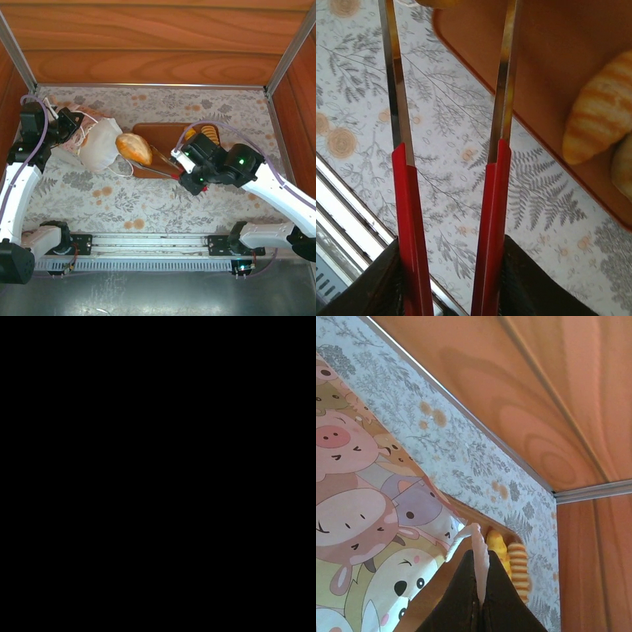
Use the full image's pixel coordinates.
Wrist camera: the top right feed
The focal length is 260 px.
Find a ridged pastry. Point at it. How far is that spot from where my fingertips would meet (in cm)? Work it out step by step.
Where the fingertips would meet: pixel (450, 248), depth: about 9.6 cm
Ridged pastry: pixel (605, 106), depth: about 26.5 cm
Forward = object depth - fingertip depth = 26.5 - 9.6 = 16.9 cm
Right of the fingertips: about 16.4 cm
Down from the fingertips: about -8.9 cm
Straight-line distance = sqrt(forward^2 + right^2 + down^2) = sqrt(16.9^2 + 16.4^2 + (-8.9)^2) = 25.2 cm
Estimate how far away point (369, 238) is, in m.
0.332
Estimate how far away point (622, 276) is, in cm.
31.7
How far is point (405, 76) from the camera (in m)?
0.326
